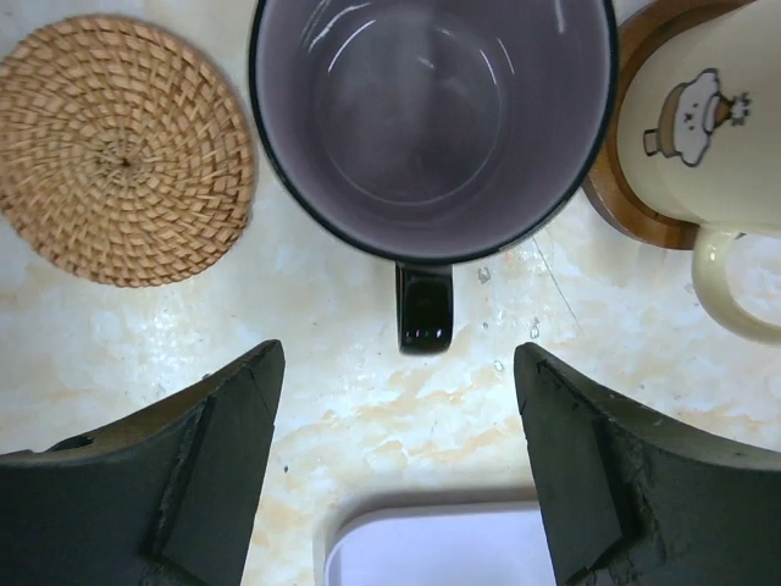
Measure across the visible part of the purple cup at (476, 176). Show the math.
Physical span ≈ 7.4 cm
Endpoints: (278, 176), (583, 176)
Span in the image = 583 - 278 = 305 px
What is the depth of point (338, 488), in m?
0.247
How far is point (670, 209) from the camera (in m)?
0.195
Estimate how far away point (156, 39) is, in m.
0.182
